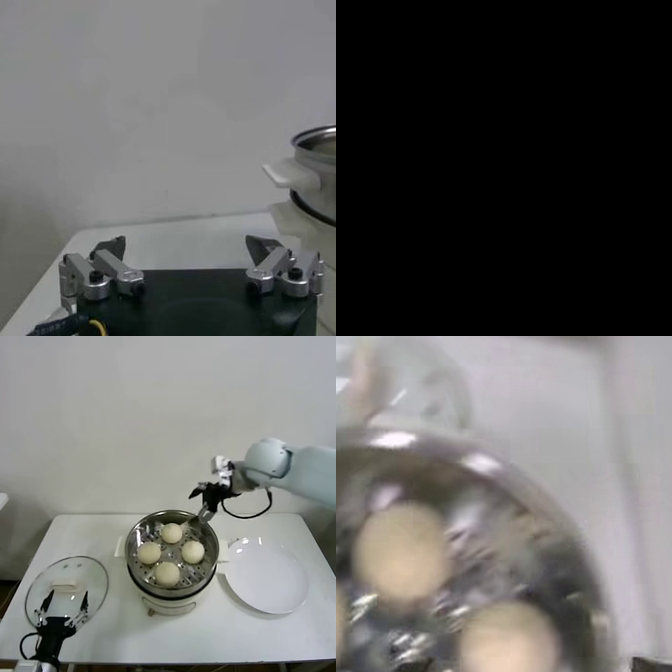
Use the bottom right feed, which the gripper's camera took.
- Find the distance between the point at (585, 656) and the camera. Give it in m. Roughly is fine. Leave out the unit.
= 0.33
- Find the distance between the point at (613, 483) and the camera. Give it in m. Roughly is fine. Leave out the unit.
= 0.71
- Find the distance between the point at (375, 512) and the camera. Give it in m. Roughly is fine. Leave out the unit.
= 0.42
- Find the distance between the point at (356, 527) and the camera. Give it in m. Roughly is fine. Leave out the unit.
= 0.41
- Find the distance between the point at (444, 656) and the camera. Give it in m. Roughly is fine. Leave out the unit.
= 0.37
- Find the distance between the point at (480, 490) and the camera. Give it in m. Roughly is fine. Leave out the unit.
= 0.41
